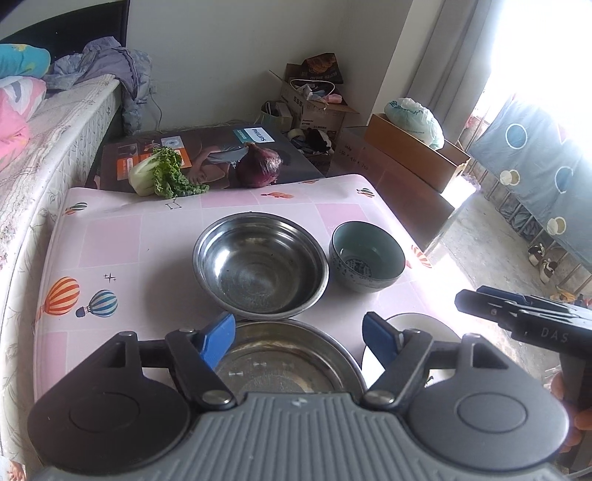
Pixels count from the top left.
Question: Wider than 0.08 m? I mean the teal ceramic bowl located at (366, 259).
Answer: Yep

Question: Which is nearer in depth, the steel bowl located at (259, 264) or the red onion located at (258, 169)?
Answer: steel bowl

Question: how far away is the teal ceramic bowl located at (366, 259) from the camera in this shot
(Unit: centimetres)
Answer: 43.2

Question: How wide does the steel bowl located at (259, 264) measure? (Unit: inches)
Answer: 6.5

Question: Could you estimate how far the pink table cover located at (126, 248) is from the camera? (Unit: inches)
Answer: 13.8

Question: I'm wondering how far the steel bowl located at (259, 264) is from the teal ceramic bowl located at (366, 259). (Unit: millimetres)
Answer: 170

